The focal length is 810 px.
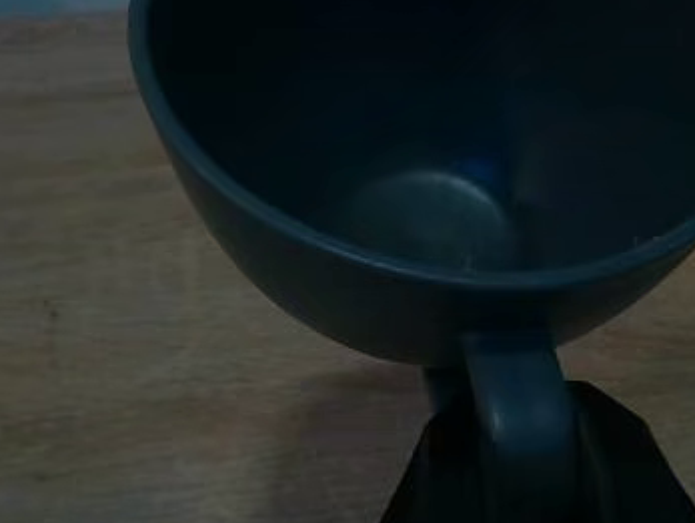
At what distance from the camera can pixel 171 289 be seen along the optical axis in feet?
0.93

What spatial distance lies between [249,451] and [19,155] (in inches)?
9.12

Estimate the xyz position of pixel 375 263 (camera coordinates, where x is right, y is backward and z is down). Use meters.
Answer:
(0.003, -0.085, 0.000)

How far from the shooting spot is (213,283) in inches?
11.20

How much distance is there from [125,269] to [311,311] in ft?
0.67

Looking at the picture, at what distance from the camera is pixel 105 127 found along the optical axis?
40.8cm

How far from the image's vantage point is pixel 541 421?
0.285 ft

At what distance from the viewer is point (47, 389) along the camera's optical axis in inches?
9.52

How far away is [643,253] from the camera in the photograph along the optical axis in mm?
89

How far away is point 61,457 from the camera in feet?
0.71

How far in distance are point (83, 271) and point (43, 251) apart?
0.080 feet

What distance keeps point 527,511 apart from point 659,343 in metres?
0.17

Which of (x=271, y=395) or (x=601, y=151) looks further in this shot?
(x=271, y=395)

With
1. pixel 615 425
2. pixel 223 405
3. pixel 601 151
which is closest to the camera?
pixel 615 425

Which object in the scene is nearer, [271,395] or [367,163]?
[367,163]

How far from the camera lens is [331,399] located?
0.23 m

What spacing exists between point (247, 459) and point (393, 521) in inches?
5.44

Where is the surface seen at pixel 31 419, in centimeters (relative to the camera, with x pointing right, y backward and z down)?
(-8.7, -23.1, 4.4)

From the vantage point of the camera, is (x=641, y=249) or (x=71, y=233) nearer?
(x=641, y=249)

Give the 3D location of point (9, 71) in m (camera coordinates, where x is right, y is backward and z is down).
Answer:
(-0.190, -0.484, -0.107)

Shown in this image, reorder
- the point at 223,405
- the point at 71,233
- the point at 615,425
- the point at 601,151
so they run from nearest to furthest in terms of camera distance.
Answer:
the point at 615,425
the point at 601,151
the point at 223,405
the point at 71,233

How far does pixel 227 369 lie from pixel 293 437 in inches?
1.42

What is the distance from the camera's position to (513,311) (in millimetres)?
93
